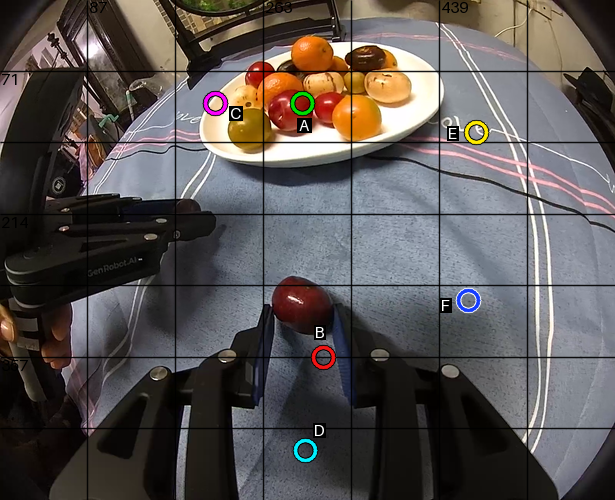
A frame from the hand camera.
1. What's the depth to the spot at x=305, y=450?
It's about 9.6 cm away.
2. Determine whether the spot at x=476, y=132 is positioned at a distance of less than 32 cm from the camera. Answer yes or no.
yes
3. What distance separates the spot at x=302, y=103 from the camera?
17.0 cm from the camera.
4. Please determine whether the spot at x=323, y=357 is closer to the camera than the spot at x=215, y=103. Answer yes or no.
yes
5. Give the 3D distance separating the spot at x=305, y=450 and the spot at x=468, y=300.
About 12.3 cm apart.
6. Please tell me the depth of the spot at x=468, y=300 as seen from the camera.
I'd estimate 10.7 cm.
